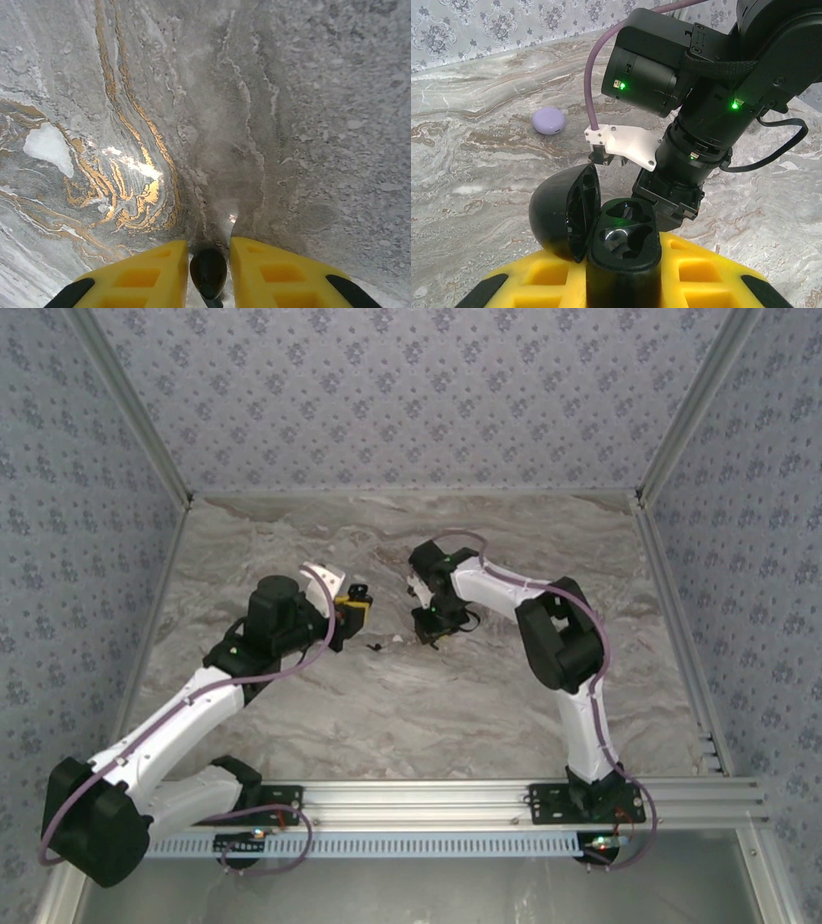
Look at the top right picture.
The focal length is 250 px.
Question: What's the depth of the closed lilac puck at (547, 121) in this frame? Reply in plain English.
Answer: Approximately 0.383 metres.

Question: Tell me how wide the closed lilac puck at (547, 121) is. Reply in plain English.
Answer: Just about 0.049 metres.

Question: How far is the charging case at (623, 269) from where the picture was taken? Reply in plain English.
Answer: Approximately 0.059 metres.

